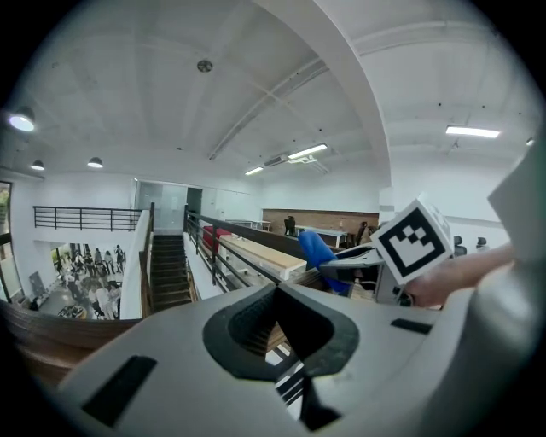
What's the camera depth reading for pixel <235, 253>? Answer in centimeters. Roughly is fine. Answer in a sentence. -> It's 104 cm away.
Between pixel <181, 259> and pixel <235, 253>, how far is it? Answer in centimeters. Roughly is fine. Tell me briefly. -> roughly 442 cm
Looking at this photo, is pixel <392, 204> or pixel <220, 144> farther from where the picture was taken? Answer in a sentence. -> My answer is pixel <220, 144>.
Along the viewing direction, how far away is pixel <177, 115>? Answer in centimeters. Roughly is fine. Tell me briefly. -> 244 cm or so.
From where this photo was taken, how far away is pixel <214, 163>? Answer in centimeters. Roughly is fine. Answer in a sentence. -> Its depth is about 535 cm.
